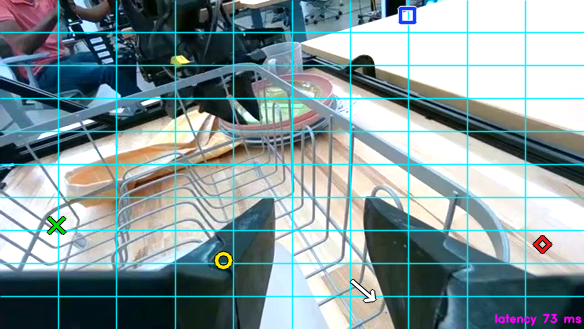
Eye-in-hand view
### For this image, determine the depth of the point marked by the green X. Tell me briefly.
Roughly 42.7 cm from the viewpoint.

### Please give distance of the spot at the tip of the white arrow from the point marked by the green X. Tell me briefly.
Around 45.3 cm.

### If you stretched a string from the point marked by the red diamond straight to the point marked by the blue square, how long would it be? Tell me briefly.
Best guess: 108.1 cm.

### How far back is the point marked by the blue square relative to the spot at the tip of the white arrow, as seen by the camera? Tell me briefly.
85.9 cm behind.

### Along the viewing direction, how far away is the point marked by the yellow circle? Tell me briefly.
About 6.2 cm.

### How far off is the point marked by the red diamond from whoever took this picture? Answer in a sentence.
The point marked by the red diamond sits about 24.4 cm away.

